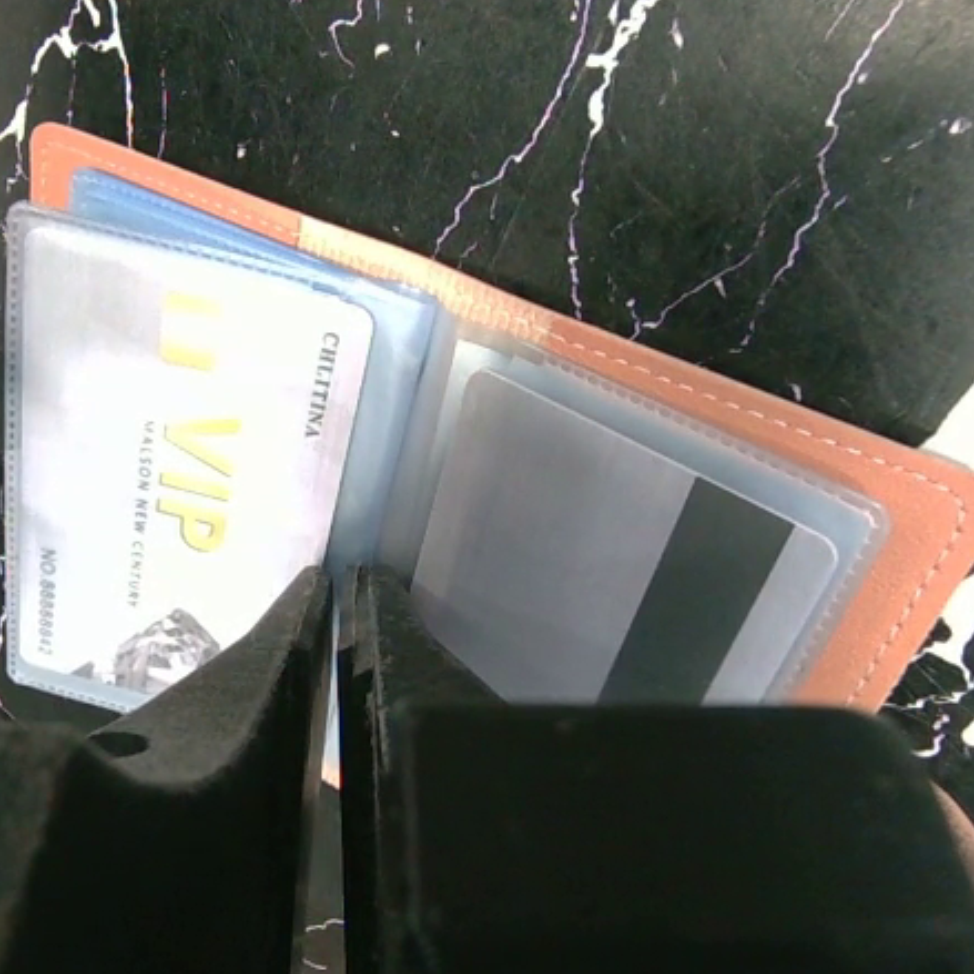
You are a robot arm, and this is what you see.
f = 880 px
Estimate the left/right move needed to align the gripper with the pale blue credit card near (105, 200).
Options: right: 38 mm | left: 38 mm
left: 38 mm

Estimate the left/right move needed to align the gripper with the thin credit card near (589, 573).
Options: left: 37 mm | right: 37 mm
right: 37 mm

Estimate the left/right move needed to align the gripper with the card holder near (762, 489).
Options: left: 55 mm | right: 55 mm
right: 55 mm

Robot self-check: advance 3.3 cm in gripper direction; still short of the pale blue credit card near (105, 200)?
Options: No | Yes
Yes

